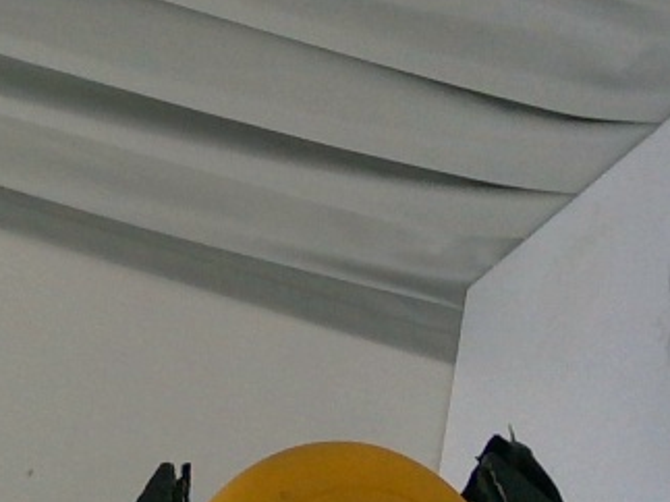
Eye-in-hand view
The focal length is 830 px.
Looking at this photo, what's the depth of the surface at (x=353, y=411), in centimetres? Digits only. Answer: 90.6
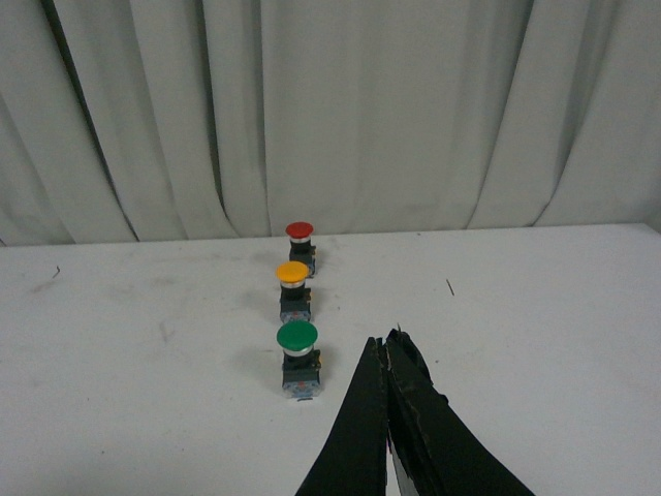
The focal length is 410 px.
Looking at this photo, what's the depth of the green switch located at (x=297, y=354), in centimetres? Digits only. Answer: 37.4
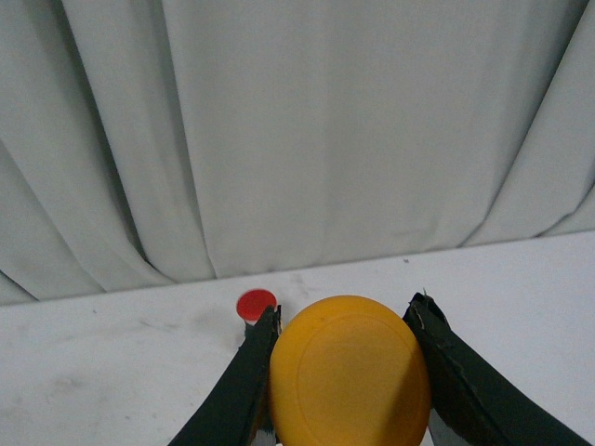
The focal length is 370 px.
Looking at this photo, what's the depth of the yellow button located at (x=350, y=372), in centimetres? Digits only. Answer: 7.5
